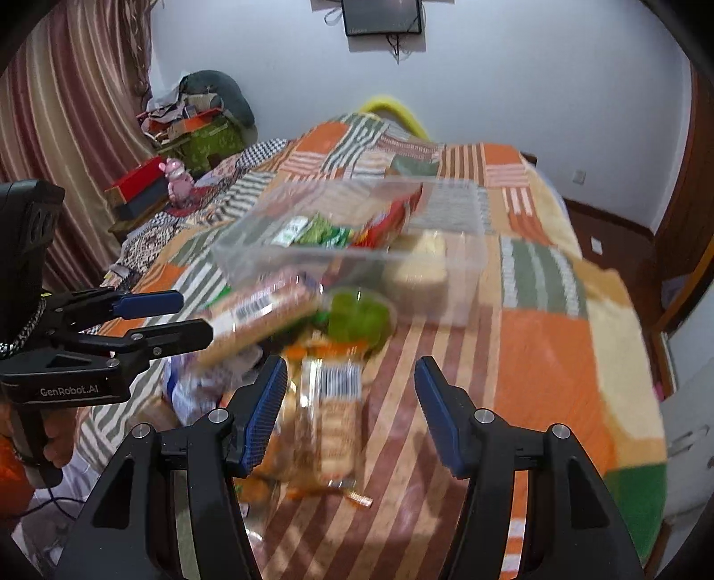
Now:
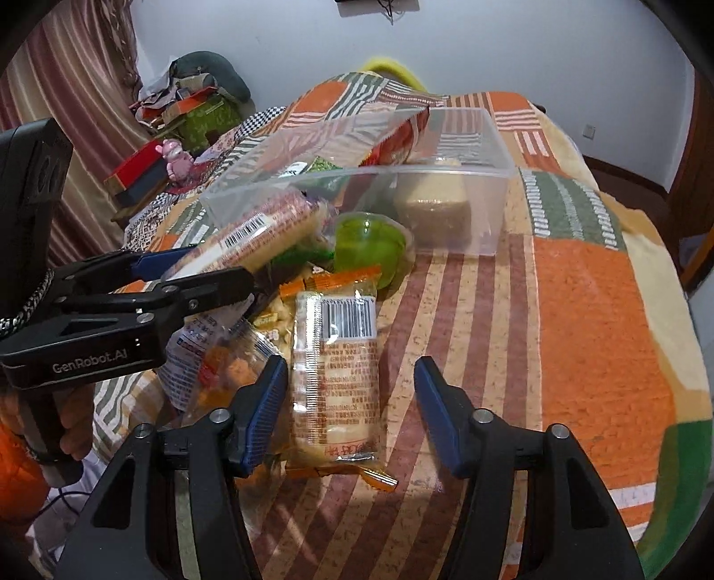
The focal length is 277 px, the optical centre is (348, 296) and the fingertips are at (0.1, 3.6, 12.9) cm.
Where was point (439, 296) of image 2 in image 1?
[414, 360]
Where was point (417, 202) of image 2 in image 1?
[402, 277]
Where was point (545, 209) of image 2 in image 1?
[517, 280]
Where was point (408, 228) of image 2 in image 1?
[393, 300]
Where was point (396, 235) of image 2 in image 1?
[382, 309]
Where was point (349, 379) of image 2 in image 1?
[340, 427]
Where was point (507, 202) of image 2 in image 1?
[482, 274]
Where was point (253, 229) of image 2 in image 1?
[260, 306]
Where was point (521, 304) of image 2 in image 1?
[482, 370]
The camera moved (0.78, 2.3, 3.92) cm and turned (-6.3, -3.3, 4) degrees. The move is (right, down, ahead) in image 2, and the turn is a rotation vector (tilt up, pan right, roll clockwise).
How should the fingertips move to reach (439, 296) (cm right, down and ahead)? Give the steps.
Same point in image 1: (414, 360)
Lens distortion: too large to triangulate
Estimated depth ~ 17.2 cm
Right of the camera ~ 5.9 cm
Down from the camera ~ 0.0 cm
Offset = (right, down, depth) - fingertips = (5.9, 0.0, 17.2) - (0.1, 3.6, 12.9) = (5.8, -3.6, 4.3) cm
Between the fingers? no
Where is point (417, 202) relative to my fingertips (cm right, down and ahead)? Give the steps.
Same point in image 1: (402, 277)
Lens distortion: too large to triangulate
Estimated depth ~ 16.9 cm
Right of the camera ~ 4.5 cm
Down from the camera ~ -6.2 cm
Offset = (right, down, depth) - fingertips = (4.5, -6.2, 16.9) - (0.1, 3.6, 12.9) = (4.4, -9.8, 4.0) cm
Between the fingers? no
